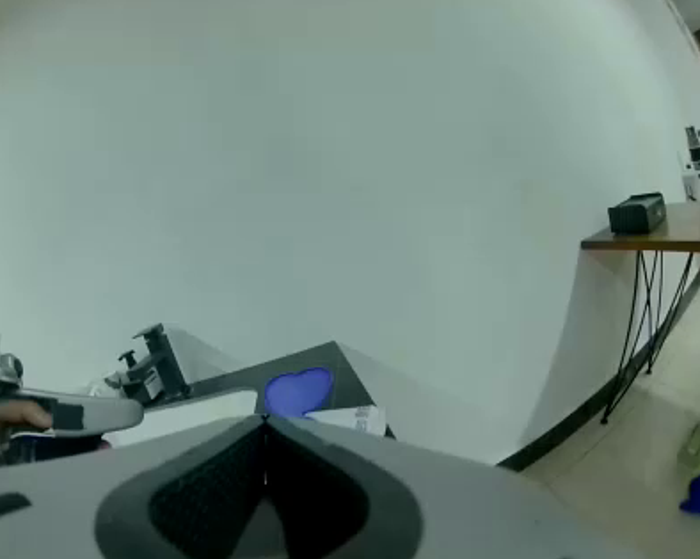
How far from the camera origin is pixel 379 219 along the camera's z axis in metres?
0.665

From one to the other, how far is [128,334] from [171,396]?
0.205 metres

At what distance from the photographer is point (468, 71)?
28.32 inches

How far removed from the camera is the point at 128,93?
466 millimetres

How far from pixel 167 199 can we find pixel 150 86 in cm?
33.7

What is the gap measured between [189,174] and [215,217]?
0.422ft

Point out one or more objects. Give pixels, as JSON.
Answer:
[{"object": "lid", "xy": [301, 391]}]

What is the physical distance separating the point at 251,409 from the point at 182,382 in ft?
0.743

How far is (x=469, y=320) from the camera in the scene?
75.0cm

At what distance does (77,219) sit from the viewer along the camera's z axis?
45.4 centimetres

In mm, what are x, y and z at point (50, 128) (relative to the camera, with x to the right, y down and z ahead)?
(-806, -466, 396)

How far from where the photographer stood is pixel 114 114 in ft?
1.511

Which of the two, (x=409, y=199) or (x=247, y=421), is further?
(x=409, y=199)

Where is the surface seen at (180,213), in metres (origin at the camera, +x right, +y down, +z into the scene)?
(-0.391, -0.163, 0.538)

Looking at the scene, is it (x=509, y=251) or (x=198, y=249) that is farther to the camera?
(x=509, y=251)

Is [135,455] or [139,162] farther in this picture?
[139,162]

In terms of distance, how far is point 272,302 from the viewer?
2.004 ft

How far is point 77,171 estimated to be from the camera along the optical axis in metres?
0.442
